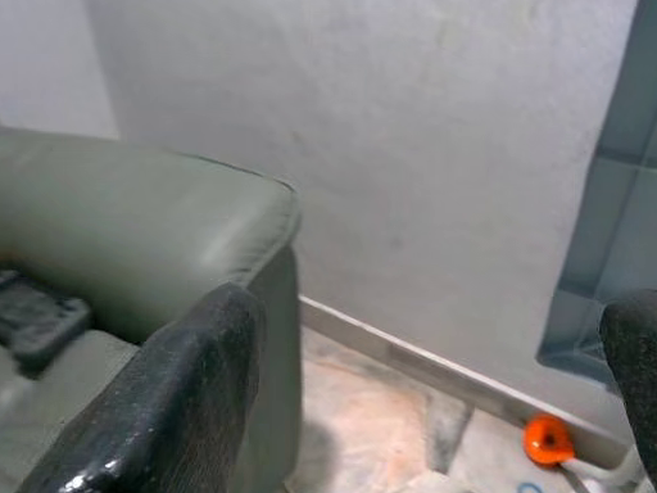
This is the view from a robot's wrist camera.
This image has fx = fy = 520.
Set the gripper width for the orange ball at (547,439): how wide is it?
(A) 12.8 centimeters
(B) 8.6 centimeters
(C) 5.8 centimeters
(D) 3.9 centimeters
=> (B)
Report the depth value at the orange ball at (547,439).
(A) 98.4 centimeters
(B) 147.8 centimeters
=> (A)
